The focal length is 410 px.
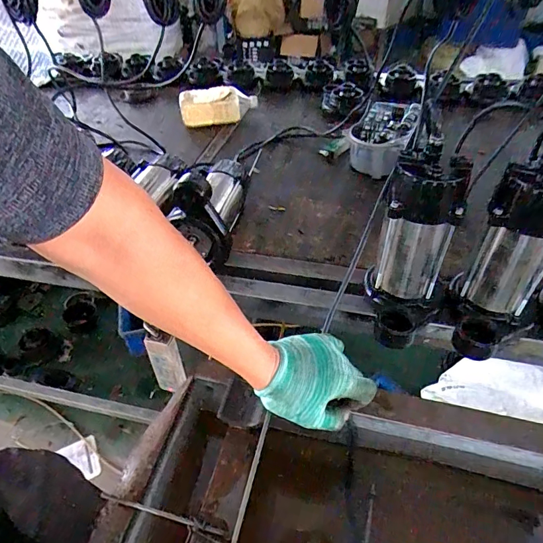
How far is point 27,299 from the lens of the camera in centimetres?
163.5

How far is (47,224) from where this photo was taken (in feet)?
0.94

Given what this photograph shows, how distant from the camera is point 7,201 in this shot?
10.23 inches

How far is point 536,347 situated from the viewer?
0.60 metres

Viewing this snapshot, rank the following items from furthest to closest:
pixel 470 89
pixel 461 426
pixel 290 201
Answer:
pixel 470 89
pixel 290 201
pixel 461 426

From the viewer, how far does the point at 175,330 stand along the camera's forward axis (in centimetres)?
40.1

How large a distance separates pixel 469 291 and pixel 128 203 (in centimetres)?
48.2

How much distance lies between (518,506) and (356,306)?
1.113ft

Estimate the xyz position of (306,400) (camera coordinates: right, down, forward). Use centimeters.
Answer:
(4.0, 14.6, 46.7)

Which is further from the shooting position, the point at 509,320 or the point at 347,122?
the point at 347,122

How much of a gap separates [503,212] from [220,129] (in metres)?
0.80

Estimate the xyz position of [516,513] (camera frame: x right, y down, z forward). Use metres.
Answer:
(0.328, 0.324, 0.552)

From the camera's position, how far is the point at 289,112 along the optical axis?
120.3 centimetres

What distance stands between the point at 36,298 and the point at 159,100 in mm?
979

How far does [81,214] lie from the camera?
299mm

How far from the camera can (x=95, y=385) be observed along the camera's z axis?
1.50 metres

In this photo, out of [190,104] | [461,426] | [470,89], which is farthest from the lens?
[470,89]

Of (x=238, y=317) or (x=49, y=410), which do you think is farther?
(x=49, y=410)

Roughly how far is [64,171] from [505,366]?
48.34 inches

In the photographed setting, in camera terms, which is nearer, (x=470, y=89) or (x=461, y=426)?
(x=461, y=426)

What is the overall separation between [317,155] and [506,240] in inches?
24.70

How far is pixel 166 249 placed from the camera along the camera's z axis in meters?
0.35

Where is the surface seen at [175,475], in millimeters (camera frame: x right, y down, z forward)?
(-132, 281, 569)
